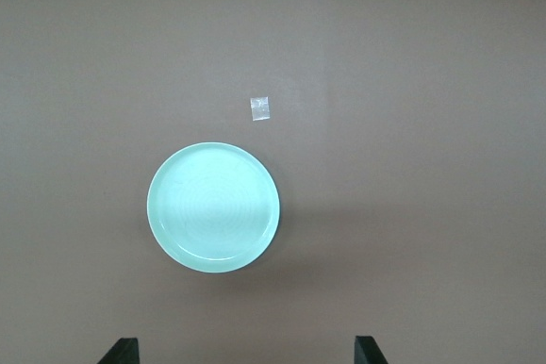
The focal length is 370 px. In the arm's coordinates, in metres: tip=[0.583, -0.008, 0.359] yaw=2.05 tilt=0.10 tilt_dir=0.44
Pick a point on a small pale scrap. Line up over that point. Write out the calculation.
Small pale scrap: pixel (261, 107)
Spot straight below the gripper: (263, 202)
Error right in the picture ≈ -0.001 m
Error up in the picture ≈ 0.130 m
Picture right, in the arm's axes = (cos(yaw), sin(yaw)) = (cos(2.05), sin(2.05)) = (-0.461, 0.887)
Picture up, in the arm's axes = (-sin(yaw), cos(yaw)) = (-0.887, -0.461)
Move = error right × picture right + error up × picture up = -0.001 × (-0.461, 0.887) + 0.130 × (-0.887, -0.461) = (-0.115, -0.061) m
New position = tip + move = (0.583, -0.008) + (-0.115, -0.061) = (0.468, -0.069) m
Distance to move = √((-0.115)² + (-0.061)²) = 0.130 m
Lined up to begin with (within 0.02 m)? 0.130 ≥ 0.02, so no
